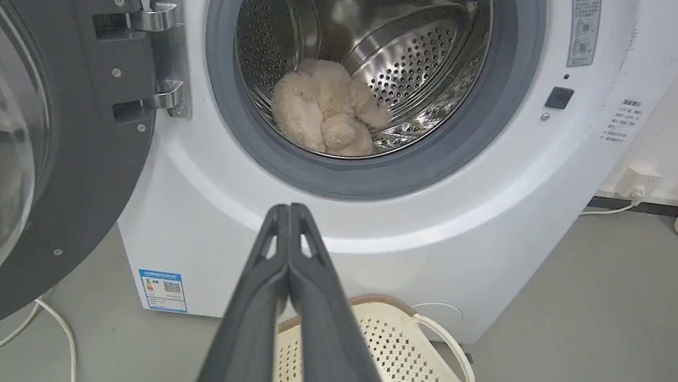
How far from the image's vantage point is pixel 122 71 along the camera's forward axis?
0.269 metres

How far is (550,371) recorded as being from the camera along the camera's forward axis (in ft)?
2.159

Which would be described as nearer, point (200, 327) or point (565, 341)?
point (200, 327)

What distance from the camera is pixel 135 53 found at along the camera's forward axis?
0.888ft

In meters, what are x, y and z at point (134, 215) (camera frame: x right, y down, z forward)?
(-0.280, 0.034, 0.427)

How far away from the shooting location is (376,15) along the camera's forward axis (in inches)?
26.66

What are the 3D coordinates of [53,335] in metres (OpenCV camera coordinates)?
(-0.492, 0.251, 0.510)

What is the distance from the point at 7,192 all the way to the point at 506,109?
1.497 ft

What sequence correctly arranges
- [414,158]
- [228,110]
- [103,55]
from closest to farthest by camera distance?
[103,55] → [228,110] → [414,158]

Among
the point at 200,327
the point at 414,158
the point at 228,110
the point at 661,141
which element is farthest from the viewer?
the point at 661,141

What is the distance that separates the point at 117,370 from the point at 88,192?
1.214 feet

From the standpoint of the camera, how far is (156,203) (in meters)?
0.416

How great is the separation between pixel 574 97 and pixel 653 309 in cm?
76.8

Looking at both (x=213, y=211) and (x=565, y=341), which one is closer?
(x=213, y=211)

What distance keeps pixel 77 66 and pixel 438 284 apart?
516 mm

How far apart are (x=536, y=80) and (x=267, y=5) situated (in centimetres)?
49.7

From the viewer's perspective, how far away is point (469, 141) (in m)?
0.409

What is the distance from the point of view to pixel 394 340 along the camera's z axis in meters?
0.551

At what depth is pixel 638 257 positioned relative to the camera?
3.227 ft

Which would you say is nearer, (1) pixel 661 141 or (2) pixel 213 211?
(2) pixel 213 211

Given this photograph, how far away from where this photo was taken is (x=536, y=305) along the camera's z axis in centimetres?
78.3

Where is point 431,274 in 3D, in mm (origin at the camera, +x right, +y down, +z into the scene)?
(132, 123, 510)

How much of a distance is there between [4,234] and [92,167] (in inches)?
3.77
